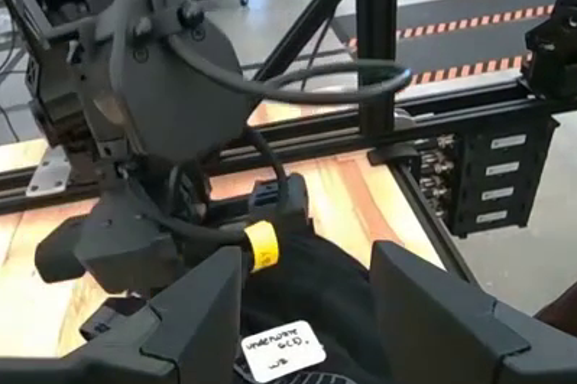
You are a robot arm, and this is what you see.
can in frame - No
